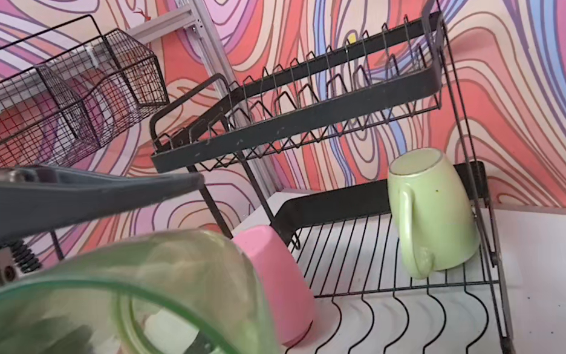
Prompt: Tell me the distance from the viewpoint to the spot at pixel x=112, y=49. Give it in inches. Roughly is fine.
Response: 26 inches.

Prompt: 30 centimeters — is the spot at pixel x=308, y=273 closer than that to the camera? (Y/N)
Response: N.

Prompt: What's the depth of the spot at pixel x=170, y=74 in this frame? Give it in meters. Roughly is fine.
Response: 0.77 meters.

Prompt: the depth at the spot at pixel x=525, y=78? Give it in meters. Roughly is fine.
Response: 0.47 meters.

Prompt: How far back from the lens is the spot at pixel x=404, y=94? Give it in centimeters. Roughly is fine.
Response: 27 centimeters.

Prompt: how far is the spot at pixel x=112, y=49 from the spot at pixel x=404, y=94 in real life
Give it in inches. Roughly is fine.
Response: 21 inches.

